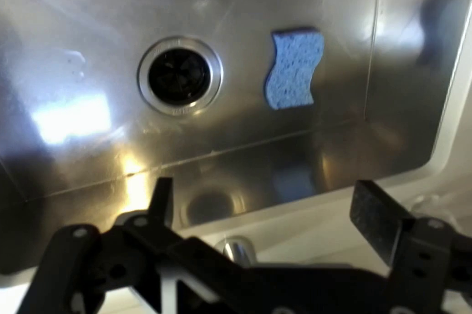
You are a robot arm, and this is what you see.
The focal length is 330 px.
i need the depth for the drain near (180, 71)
About 46.3 cm.
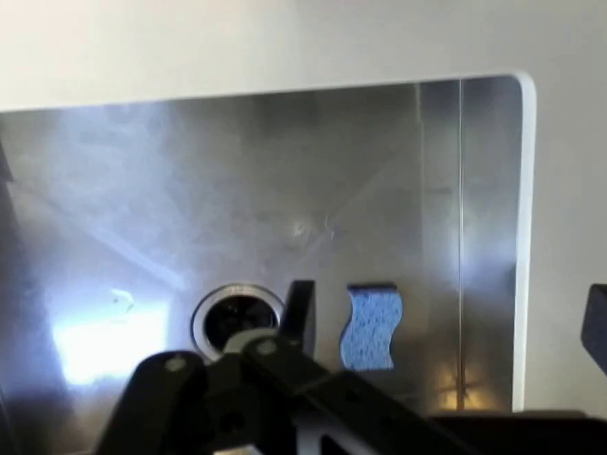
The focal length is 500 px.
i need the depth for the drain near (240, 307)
About 61.2 cm.
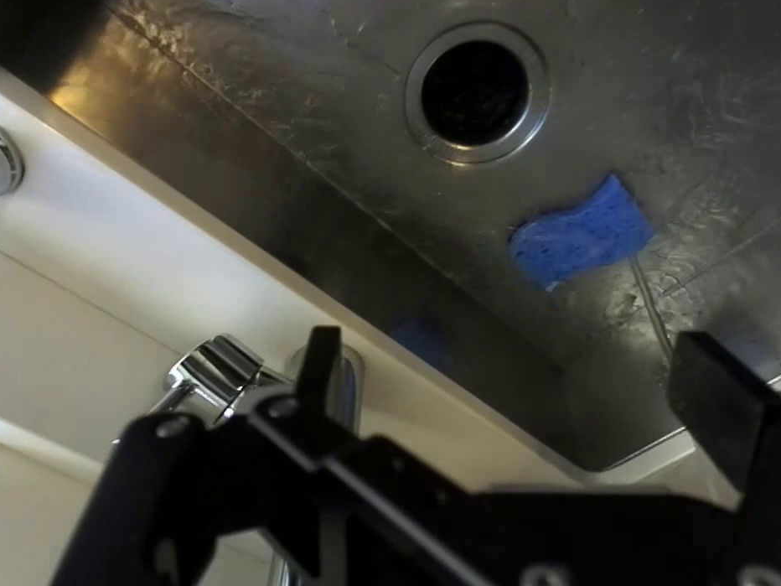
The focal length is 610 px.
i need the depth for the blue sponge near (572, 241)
About 55.5 cm.
